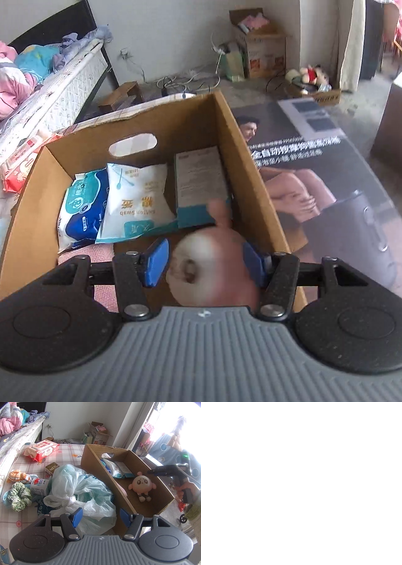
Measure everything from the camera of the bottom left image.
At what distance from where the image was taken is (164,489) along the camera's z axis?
1.213 feet

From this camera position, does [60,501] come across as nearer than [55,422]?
Yes

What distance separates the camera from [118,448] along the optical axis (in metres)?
0.481

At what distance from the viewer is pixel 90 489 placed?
217 millimetres

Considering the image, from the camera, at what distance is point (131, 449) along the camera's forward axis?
1.733 m

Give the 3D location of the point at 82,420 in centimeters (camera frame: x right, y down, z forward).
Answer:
(-38.5, -136.0, 153.1)

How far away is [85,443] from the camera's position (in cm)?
165.0

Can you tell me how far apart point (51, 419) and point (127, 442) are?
1.568 metres

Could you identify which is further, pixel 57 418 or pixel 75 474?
pixel 57 418

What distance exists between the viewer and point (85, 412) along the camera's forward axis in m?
1.406

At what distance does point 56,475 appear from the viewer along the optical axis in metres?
0.253

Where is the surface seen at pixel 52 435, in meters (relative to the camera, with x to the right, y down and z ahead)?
(-0.995, -1.066, 1.501)

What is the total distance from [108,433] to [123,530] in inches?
73.10

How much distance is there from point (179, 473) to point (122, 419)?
1.562m

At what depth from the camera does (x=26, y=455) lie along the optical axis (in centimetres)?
33.9

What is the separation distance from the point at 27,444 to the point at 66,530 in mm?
668

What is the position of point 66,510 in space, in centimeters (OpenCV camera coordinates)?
(-7.3, 4.9, 18.1)

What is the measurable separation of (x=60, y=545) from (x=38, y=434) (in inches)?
63.94

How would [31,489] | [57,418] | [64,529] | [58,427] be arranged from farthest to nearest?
[58,427], [57,418], [31,489], [64,529]

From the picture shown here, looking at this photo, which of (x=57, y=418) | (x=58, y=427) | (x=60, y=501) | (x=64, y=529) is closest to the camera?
(x=64, y=529)

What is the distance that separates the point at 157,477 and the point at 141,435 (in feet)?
5.860

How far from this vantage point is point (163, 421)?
1.612 meters

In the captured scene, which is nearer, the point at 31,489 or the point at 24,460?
the point at 31,489
